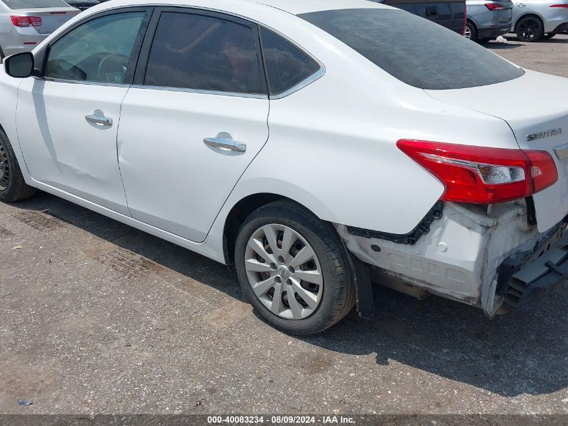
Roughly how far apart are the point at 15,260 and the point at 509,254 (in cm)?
322

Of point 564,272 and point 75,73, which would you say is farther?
point 75,73

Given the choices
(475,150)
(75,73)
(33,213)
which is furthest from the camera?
(33,213)

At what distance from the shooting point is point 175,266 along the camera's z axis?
4090 mm

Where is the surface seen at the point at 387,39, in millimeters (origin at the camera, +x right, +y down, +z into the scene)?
(539, -907, 3183)

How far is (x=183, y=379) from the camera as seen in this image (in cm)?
295

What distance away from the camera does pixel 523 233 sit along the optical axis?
270 centimetres

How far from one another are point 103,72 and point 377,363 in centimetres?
253

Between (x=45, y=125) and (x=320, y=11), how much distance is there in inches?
86.4

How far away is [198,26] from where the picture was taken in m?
3.47

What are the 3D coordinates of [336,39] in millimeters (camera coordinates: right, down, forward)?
(261, -858, 3012)

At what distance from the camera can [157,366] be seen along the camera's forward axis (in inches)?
120

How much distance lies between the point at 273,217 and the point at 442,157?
0.94m

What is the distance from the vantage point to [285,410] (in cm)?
274

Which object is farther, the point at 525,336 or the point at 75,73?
the point at 75,73

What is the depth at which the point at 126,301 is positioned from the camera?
3.64m

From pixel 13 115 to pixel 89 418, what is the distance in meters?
2.80

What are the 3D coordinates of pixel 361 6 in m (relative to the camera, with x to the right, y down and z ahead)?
(0.46, -1.23, 3.61)

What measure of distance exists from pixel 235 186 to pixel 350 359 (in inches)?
41.9

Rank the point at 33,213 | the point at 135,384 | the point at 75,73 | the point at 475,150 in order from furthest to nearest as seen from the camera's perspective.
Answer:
1. the point at 33,213
2. the point at 75,73
3. the point at 135,384
4. the point at 475,150

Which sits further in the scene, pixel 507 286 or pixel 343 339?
pixel 343 339

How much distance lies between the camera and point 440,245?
2.57 meters

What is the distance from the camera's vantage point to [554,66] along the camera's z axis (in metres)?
12.1
